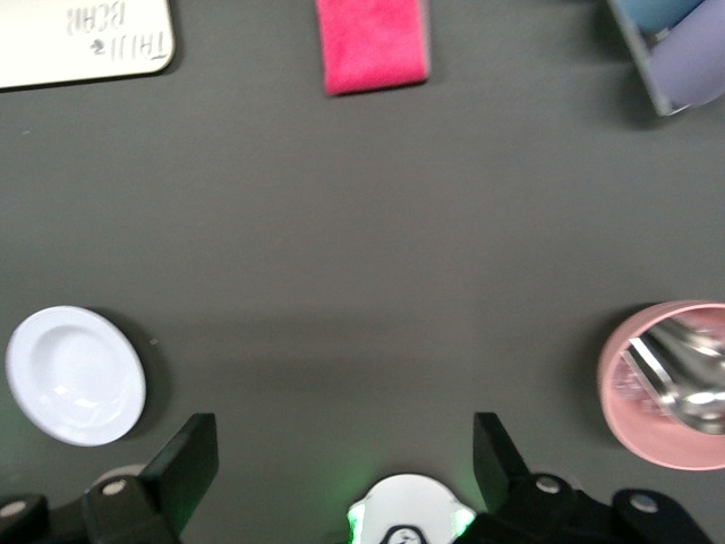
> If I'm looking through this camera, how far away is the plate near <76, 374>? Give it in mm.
approximately 685 millimeters
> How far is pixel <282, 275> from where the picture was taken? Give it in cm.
approximately 59.8 centimeters
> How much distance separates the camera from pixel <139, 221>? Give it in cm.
approximately 61.1 centimeters
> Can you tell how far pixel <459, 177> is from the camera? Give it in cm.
approximately 53.0 centimeters
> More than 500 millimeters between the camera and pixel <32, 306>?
yep
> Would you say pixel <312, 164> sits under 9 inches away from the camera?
nope
